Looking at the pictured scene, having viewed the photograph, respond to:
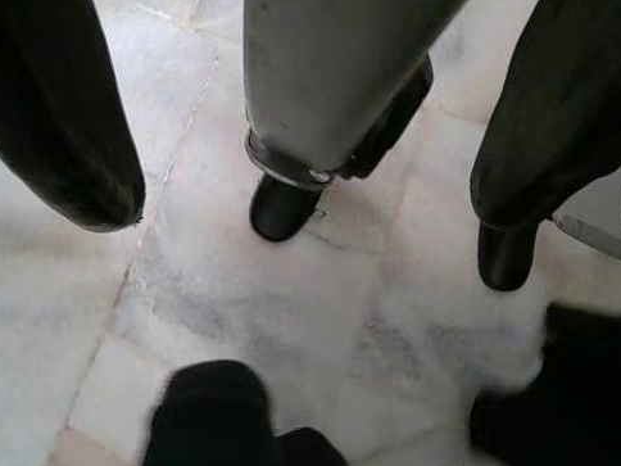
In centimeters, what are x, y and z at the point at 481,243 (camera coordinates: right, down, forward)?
(20.5, 1.3, 60.9)

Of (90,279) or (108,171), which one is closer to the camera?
(108,171)

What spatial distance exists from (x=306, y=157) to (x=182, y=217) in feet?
1.055

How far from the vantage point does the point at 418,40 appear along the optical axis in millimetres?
144

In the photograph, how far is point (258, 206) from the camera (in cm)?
57.2

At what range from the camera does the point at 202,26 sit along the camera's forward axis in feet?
2.002

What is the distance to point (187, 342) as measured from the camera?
0.566 meters

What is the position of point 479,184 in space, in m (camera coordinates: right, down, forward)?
(0.033, -0.009, 0.099)

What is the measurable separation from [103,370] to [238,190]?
0.253 meters

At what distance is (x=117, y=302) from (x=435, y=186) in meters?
0.400

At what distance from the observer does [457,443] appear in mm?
594

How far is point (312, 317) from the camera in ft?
1.928

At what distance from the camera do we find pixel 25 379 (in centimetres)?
54.5

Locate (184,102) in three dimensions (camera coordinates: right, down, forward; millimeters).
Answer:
(-149, -154, 600)

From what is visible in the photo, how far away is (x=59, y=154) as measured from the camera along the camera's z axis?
2.80 inches

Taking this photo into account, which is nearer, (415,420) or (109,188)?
(109,188)

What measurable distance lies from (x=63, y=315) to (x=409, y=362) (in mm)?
402

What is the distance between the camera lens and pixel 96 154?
78 millimetres

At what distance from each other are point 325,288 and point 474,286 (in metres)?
0.185

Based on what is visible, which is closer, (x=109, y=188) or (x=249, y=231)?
(x=109, y=188)

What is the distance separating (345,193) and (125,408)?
13.89 inches
